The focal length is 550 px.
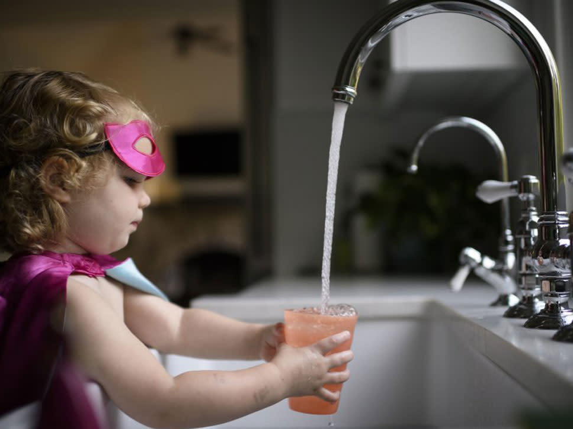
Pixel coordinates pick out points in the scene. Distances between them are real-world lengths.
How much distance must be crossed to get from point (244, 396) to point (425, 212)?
1.33 m

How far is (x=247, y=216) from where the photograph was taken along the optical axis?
2.83 metres

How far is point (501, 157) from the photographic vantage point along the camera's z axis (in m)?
1.05

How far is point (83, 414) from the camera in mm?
630

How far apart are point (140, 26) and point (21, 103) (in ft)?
19.0

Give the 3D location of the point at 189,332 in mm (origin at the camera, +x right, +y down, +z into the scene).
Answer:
(-164, 200, 937)

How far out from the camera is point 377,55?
2.26 m

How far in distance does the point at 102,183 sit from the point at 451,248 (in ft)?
4.54

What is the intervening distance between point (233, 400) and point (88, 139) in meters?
0.42

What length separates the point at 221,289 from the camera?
18.8 ft

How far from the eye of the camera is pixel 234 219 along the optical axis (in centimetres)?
756

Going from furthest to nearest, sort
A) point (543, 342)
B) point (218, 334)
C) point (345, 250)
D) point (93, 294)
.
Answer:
point (345, 250) → point (218, 334) → point (93, 294) → point (543, 342)

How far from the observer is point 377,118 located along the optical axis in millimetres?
2427

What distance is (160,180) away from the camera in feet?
24.1

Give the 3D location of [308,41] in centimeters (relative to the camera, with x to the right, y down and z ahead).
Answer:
(10, -77, 244)

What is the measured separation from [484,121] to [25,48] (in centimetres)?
462

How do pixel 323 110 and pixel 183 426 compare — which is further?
pixel 323 110

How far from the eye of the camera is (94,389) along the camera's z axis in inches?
25.1

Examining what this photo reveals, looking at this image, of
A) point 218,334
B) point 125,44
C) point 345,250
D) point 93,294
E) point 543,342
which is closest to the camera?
point 543,342

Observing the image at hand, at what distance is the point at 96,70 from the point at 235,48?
5.22 feet

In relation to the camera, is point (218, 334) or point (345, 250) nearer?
point (218, 334)

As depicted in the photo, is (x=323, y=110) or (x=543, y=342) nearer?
(x=543, y=342)

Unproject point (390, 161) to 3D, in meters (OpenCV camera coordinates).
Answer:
(0.42, -0.22, 2.25)
